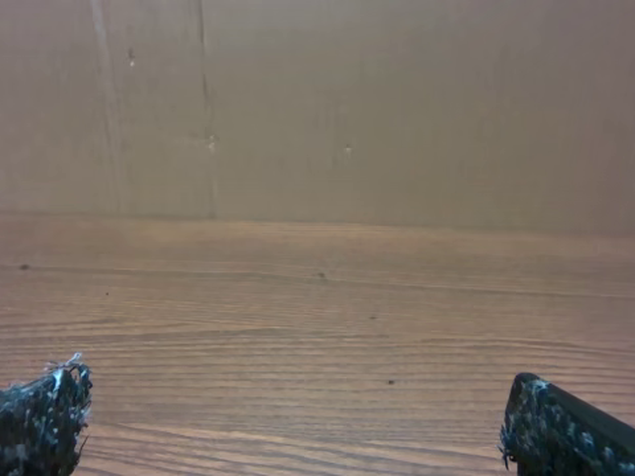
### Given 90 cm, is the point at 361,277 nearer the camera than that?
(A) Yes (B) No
A

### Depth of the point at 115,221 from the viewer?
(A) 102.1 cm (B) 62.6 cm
B

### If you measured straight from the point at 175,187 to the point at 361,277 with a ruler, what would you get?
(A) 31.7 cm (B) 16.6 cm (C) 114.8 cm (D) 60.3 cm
A

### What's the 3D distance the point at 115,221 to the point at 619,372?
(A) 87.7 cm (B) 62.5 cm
B

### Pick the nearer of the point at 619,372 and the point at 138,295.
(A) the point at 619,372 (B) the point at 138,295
A

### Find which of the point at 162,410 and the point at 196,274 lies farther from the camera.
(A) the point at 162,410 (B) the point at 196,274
B

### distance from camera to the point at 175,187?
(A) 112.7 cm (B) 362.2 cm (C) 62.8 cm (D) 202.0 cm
C

